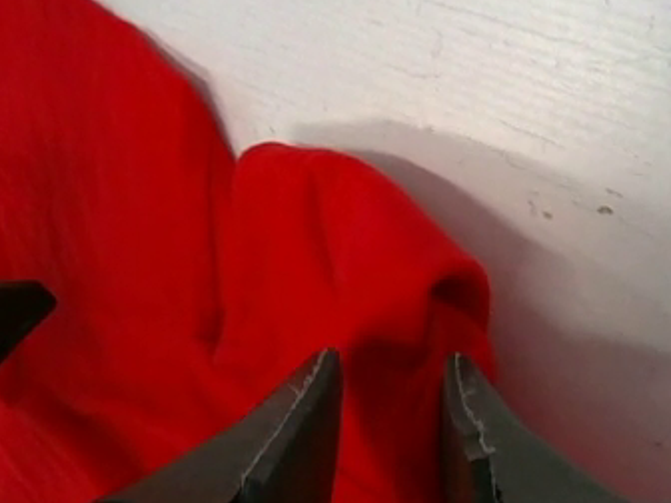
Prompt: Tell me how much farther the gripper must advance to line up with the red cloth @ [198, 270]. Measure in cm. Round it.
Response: Roughly 9 centimeters ahead of the tips.

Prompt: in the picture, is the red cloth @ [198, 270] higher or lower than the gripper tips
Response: In the picture, the red cloth @ [198, 270] appears higher than the gripper tips.

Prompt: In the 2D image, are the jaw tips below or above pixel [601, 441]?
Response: In the 2D image, the jaw tips are above pixel [601, 441].

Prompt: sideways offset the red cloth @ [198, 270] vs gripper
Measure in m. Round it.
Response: I'd say 0.07 meters left.

